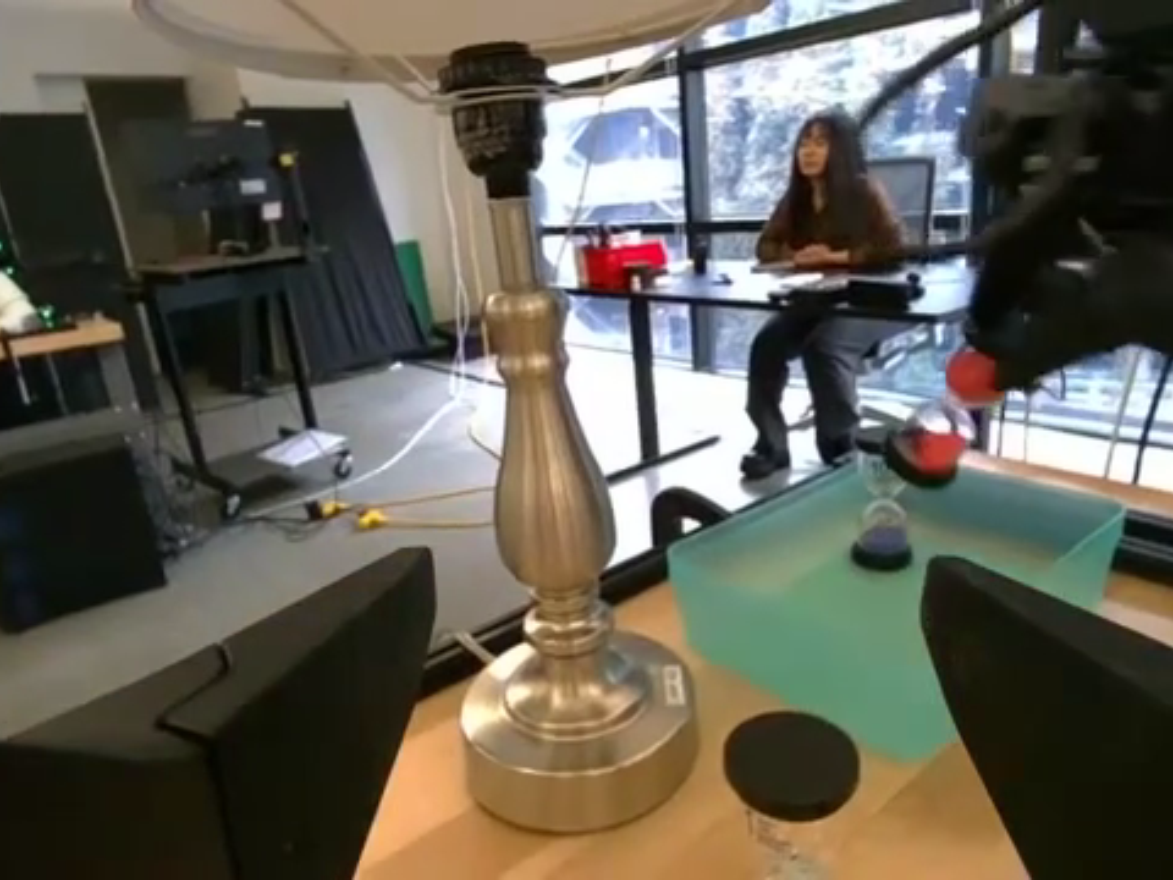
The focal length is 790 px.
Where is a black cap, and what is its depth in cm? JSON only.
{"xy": [792, 759], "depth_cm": 27.5}
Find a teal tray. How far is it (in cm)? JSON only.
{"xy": [802, 622], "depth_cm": 42.6}
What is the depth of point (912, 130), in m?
3.300
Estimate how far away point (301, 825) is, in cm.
7.3
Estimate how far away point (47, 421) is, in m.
2.589
